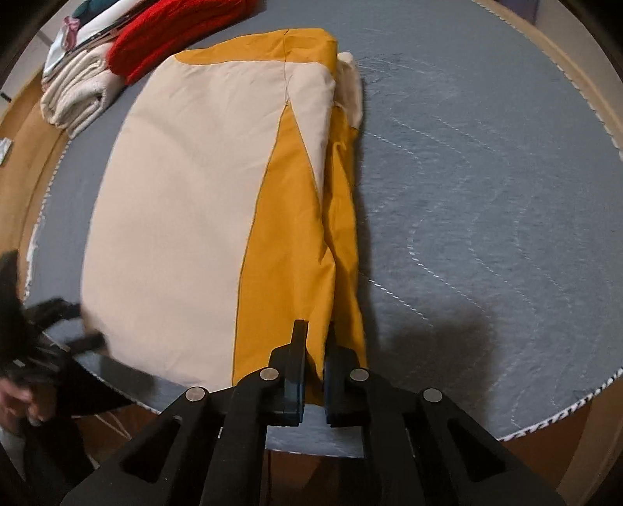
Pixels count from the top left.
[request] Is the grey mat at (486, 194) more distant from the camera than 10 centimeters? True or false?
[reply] True
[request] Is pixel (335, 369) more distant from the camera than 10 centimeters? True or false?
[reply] False
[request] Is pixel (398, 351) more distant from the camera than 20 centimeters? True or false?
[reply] False
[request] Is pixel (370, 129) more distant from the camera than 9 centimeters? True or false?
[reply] True
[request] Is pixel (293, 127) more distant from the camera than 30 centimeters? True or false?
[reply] False
